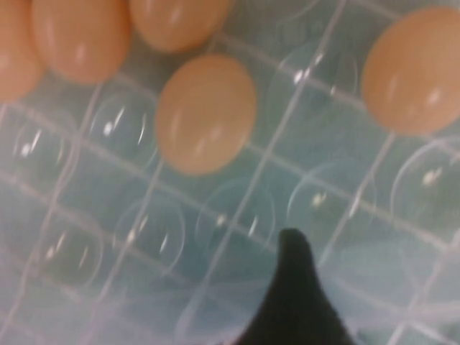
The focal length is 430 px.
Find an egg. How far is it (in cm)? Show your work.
Location: (206, 108)
Edges: (172, 166), (238, 62)
Apparent size = √((238 - 172)² + (166 - 62)²) = 123 px
Actual size ≈ 5.5 cm
Distance = focal length × actual size / apparent size = 430 × 5.5 / 123 = 19.2 cm
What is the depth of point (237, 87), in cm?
18.6
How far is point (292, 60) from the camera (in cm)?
20.4
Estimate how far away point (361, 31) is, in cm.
19.5
